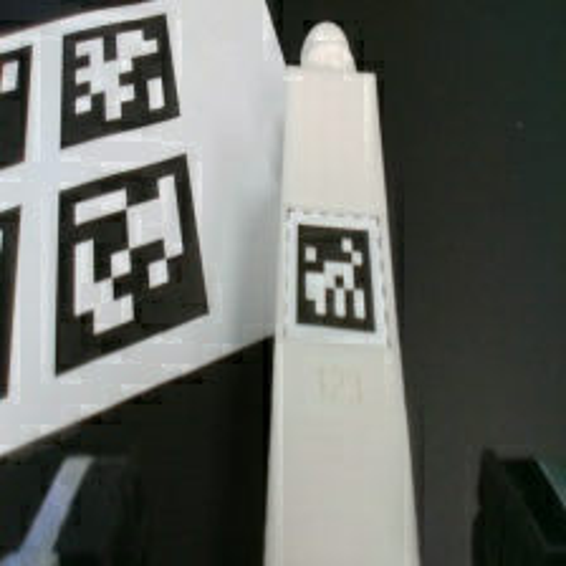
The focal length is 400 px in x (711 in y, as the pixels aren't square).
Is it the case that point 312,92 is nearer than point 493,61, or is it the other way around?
point 312,92

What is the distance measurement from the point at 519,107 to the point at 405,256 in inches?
3.26

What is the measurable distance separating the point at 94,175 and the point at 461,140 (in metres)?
0.152

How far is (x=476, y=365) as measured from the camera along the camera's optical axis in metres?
0.131

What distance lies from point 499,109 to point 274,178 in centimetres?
10.6

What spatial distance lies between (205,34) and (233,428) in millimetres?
123

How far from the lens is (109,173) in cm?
15.8

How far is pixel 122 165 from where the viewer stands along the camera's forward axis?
6.31 inches

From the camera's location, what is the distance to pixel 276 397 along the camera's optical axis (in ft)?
0.297

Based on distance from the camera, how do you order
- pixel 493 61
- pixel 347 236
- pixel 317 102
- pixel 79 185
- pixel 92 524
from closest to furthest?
pixel 92 524
pixel 347 236
pixel 317 102
pixel 79 185
pixel 493 61

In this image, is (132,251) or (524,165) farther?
(524,165)

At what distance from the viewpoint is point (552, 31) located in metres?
0.210

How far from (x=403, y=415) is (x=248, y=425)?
0.160 ft

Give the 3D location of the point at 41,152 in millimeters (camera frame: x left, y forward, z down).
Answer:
(99, 161, -28)

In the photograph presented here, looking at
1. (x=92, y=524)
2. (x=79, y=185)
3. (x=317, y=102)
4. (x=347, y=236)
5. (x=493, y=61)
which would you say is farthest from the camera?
(x=493, y=61)

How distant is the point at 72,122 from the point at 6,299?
5.4 centimetres

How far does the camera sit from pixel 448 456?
119 mm

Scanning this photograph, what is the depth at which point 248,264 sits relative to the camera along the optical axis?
144 millimetres

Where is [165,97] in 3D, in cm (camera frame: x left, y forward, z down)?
(5.4, 17.7, -4.5)

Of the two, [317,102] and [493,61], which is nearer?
[317,102]

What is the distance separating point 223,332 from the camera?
13.2 centimetres

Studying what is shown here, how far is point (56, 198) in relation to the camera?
0.500 feet

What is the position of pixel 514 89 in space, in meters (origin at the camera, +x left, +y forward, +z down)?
(-0.107, 0.189, -0.050)
